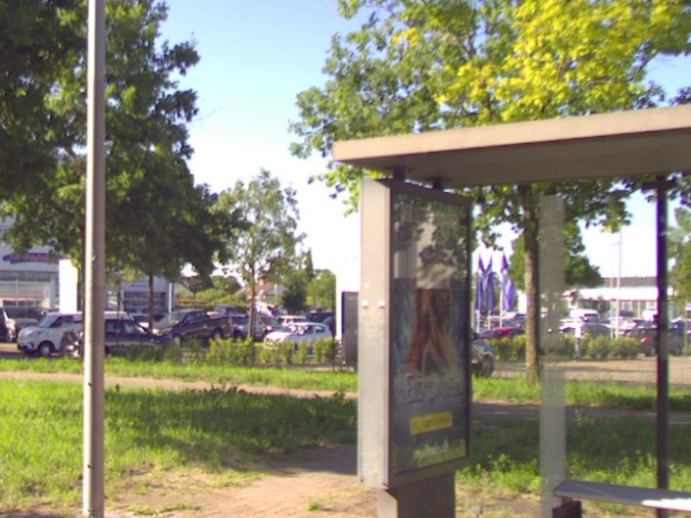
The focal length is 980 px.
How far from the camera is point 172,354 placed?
29060mm

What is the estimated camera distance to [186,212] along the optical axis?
80.9ft

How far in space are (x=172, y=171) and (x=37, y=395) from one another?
902 cm

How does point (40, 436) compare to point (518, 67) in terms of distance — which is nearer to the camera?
point (40, 436)

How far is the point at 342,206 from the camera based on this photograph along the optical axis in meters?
22.4

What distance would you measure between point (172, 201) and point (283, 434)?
1313cm

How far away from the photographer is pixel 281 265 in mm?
34398

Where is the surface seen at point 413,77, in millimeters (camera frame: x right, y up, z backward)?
(963, 2697, -15786)

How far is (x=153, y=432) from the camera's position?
11.1 m

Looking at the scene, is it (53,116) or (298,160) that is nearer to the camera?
(53,116)

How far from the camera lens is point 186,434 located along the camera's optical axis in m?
10.6

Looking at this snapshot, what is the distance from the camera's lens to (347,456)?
10.7 metres

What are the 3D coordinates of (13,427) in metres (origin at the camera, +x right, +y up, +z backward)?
(-3.84, -1.92, -10.91)

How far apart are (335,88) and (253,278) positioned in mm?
17436

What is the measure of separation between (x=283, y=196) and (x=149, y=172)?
10.2 metres

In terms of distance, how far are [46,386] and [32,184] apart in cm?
637

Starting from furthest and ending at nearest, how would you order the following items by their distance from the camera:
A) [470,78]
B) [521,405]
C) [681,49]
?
[470,78]
[681,49]
[521,405]

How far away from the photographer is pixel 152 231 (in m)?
24.3

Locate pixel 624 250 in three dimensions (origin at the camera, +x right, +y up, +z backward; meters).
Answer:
(6.52, 0.19, -26.03)

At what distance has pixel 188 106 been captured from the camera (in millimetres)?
25488

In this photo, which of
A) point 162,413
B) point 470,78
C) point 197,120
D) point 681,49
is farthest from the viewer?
point 197,120

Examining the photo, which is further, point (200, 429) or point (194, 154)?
point (194, 154)

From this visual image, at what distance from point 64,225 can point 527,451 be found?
1626 cm
